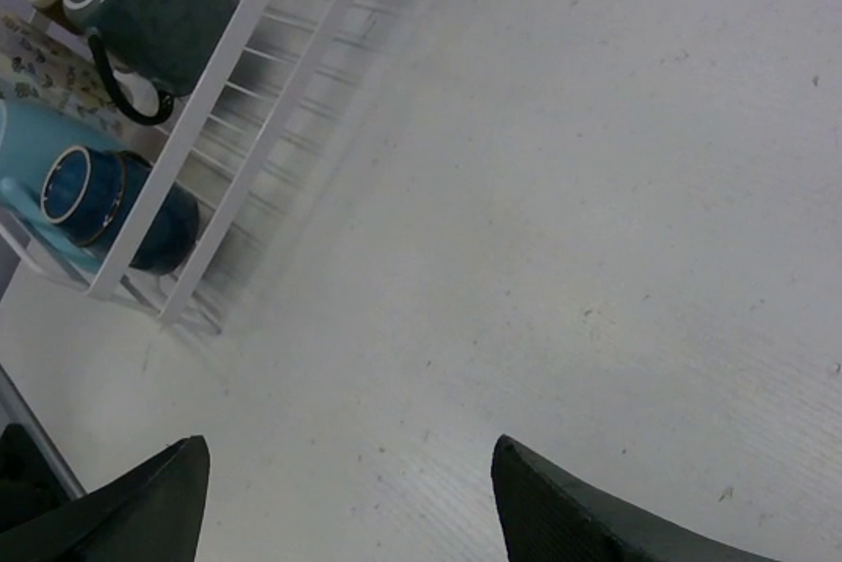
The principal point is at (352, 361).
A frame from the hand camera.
What translation vector, in meters, points from the camera to the light blue cup? Axes: x right, y down, z forward. (-0.210, -0.135, 0.380)
Could you estimate how far the dark grey mug is from the gripper's fingertips in each direction? Please give signed x, y, z in meters, where the axes are x right, y down, z forward. (-0.122, -0.239, 0.250)
